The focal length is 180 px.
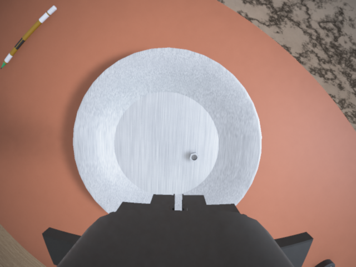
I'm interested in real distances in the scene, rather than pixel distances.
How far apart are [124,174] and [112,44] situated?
160 mm

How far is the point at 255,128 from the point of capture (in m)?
0.19

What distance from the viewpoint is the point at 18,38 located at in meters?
0.19

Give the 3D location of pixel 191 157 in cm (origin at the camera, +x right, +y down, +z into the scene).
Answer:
(1.5, 2.7, 20.2)

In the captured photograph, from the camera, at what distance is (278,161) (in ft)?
0.70

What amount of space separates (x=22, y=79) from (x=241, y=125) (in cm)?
31.9

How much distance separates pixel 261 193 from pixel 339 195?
0.590 ft

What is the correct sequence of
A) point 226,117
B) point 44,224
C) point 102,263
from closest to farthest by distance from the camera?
point 102,263, point 226,117, point 44,224

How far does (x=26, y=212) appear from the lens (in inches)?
8.71

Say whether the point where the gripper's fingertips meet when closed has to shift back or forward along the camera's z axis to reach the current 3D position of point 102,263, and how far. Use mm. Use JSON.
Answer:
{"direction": "back", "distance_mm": 79}

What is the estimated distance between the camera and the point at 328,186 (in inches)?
8.58

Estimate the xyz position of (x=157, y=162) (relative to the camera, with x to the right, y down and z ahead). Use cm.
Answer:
(-2.4, 3.3, 20.7)

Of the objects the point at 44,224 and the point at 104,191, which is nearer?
the point at 104,191

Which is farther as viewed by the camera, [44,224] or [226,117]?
[44,224]

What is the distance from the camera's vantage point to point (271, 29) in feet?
1.79

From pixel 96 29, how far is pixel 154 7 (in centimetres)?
8.0

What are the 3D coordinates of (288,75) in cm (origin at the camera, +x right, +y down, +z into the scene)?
(14.7, -7.8, 20.1)

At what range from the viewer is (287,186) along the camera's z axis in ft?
0.71

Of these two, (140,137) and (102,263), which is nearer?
(102,263)

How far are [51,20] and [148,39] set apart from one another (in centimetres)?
16.7

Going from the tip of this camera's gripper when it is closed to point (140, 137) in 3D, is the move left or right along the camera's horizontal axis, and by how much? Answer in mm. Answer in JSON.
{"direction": "left", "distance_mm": 44}

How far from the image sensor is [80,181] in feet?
0.70

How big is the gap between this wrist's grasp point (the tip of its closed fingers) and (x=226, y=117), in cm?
12.5

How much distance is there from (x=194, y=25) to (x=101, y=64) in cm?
12.4

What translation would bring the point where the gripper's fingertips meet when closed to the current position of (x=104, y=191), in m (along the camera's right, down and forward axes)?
(-0.088, 0.031, 0.099)

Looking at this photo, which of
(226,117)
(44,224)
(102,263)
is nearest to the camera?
(102,263)

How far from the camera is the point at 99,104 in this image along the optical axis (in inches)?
7.45
